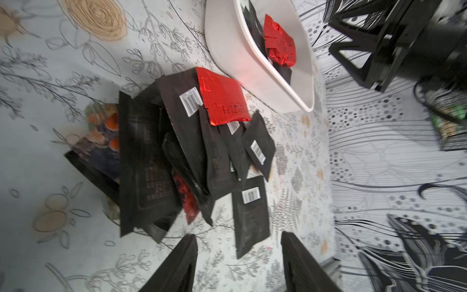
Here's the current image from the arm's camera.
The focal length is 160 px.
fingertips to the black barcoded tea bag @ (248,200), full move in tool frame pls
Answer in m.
0.019 metres right / 0.081 metres down / 0.115 metres forward
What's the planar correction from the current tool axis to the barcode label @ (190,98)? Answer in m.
0.038 metres left / 0.060 metres up
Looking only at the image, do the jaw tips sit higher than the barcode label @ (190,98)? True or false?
false
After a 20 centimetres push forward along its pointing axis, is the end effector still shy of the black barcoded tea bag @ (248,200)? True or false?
false
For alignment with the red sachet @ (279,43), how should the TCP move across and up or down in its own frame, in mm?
74 millimetres right / 110 millimetres up
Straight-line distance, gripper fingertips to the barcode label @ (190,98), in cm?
~10.4 centimetres
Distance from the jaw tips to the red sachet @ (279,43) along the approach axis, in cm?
~25.8 centimetres
